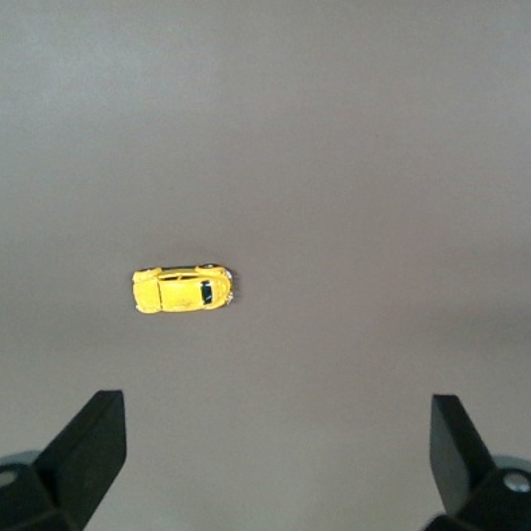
How far is the yellow beetle car from where the fingertips are in cm? Number only.
Answer: 39.5
